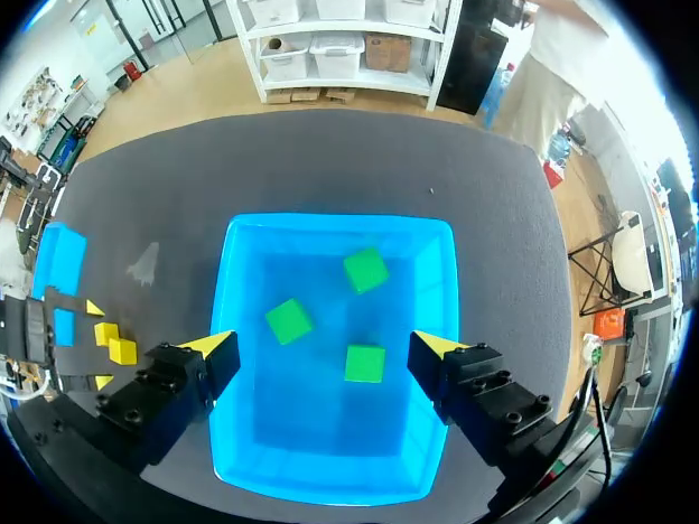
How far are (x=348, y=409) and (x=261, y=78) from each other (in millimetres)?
1627

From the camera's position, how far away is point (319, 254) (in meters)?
0.226

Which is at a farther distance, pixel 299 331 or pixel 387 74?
pixel 387 74

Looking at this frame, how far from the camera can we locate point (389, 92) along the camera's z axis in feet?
4.020

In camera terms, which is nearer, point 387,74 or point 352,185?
point 352,185

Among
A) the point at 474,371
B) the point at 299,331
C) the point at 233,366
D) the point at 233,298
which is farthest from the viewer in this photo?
the point at 299,331

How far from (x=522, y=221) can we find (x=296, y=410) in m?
0.340

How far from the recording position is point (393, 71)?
108.8 cm

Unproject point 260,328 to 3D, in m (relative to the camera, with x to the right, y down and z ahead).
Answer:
(-0.084, 0.065, 0.210)

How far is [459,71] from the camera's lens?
2.976 feet

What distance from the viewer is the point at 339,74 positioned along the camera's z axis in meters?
1.040

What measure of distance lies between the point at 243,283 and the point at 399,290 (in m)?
0.142

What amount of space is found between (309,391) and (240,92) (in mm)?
1946

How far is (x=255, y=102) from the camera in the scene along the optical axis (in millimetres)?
1255

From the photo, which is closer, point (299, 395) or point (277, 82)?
point (299, 395)

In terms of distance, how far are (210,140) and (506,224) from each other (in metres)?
0.428

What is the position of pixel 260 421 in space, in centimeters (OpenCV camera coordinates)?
(-8.6, 16.2, 18.6)

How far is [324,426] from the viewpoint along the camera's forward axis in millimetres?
188

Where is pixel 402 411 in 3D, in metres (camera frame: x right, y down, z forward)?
(0.054, 0.145, 0.192)

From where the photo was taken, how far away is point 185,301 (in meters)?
0.217

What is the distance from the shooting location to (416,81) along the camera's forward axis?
42.20 inches

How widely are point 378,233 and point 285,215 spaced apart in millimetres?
68

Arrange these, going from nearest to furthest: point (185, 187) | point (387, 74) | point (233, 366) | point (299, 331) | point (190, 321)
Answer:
1. point (233, 366)
2. point (299, 331)
3. point (190, 321)
4. point (185, 187)
5. point (387, 74)
